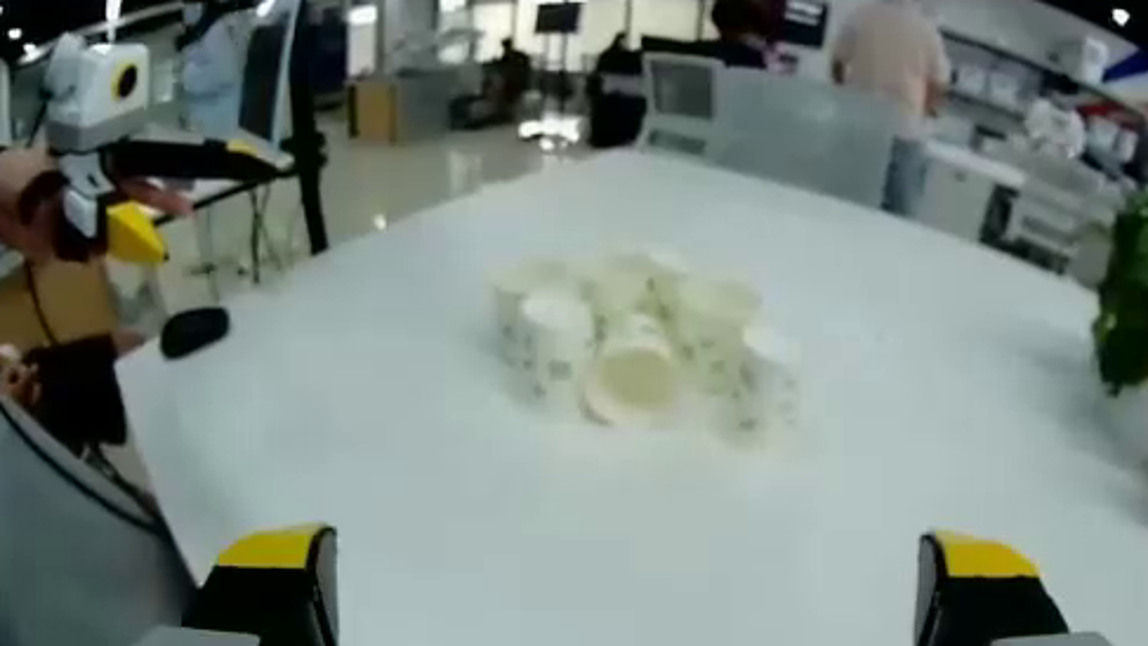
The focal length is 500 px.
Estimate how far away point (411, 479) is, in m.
0.320
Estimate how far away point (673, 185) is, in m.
1.005
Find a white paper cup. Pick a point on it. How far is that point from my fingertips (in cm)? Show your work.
Where the fingertips would meet: at (663, 522), depth ≈ 12.8 cm
White paper cup: at (715, 310), depth ≈ 40.2 cm
Ahead = object depth − fingertip depth = 40.2 − 12.8 = 27.4 cm
Right of the fingertips ≈ 6.4 cm
Down from the fingertips ≈ -6.1 cm
Distance = √(ahead² + right² + down²) = √(27.4² + 6.4² + (-6.1)²) = 28.8 cm
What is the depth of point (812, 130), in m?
1.038
